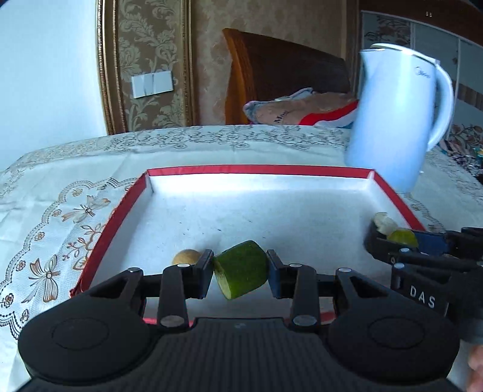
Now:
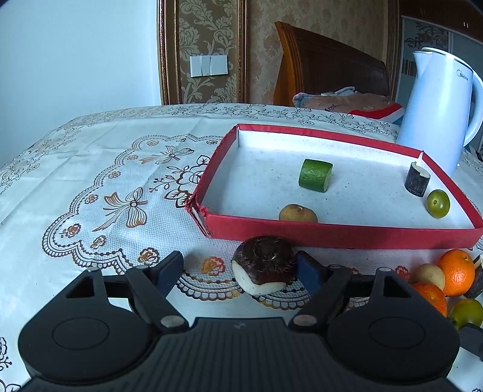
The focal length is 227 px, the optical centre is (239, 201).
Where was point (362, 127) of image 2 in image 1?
[307, 140]
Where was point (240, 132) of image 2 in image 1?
[151, 178]
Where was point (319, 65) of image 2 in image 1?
[272, 70]
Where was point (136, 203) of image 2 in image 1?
[51, 275]
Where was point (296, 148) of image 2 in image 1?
[213, 187]
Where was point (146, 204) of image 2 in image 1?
[59, 275]
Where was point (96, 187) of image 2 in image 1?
[24, 251]
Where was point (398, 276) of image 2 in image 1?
on the gripper
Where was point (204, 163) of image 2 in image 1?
hidden
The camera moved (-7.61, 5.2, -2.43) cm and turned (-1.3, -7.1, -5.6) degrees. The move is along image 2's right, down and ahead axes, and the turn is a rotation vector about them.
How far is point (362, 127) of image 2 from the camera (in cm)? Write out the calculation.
Same point in image 1: (307, 140)
Lens distortion: too large to triangulate
Depth by eye ~ 46.4 cm
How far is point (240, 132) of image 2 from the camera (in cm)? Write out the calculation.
Same point in image 1: (151, 178)
Lens distortion: too large to triangulate
Depth by eye ~ 31.2 cm
